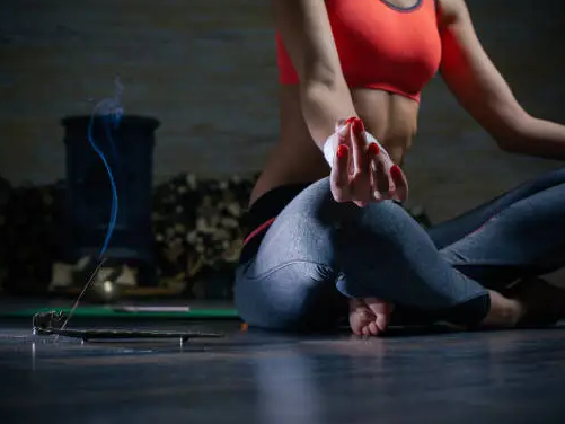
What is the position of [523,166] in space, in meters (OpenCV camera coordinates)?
(1.17, -0.22, 4.34)

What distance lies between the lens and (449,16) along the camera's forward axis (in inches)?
75.8

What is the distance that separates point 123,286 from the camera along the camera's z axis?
388 cm

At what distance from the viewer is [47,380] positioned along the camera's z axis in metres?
0.91

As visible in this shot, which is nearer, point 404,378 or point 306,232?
point 404,378

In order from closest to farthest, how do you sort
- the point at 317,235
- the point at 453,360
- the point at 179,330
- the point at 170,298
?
the point at 453,360 < the point at 317,235 < the point at 179,330 < the point at 170,298

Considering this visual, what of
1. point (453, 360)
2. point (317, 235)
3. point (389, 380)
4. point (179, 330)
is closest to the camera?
point (389, 380)

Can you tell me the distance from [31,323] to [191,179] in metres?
2.35

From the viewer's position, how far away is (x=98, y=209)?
396cm

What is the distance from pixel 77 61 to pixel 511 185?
7.23 ft

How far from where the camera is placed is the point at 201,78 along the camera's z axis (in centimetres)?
438

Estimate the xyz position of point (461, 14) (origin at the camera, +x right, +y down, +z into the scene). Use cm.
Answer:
(39, -43, 194)

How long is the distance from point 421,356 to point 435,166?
10.7 ft

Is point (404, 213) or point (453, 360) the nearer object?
point (453, 360)

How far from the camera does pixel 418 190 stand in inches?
171

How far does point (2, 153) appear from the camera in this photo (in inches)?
172

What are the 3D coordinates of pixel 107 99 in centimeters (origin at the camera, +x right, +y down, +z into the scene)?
(-85, -54, 434)

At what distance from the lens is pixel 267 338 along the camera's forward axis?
146 cm

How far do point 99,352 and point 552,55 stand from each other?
367 centimetres

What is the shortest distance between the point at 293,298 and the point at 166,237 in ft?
8.61

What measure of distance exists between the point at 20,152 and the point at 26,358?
11.1ft

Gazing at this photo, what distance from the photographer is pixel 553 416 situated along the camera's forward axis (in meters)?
0.68
